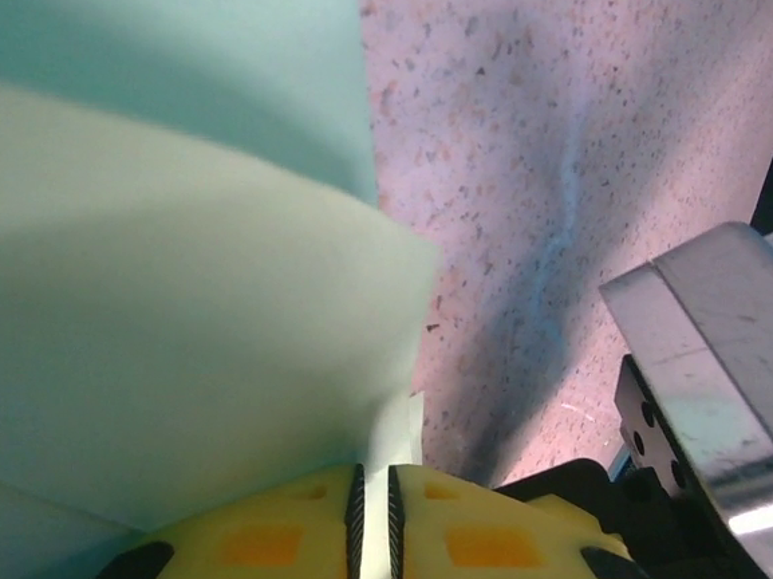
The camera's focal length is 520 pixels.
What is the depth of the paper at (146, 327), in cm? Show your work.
Physical size: about 4.5 cm
Edge pixels: (95, 515), (199, 139)
Size in pixels = sqrt((199 - 95)^2 + (515 - 139)^2) = 390 px
Depth = focal length * physical size / size in pixels = 520 * 4.5 / 390 = 6.0 cm
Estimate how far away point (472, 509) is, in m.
0.07
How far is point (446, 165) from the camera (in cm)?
9.2
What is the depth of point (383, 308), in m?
0.09
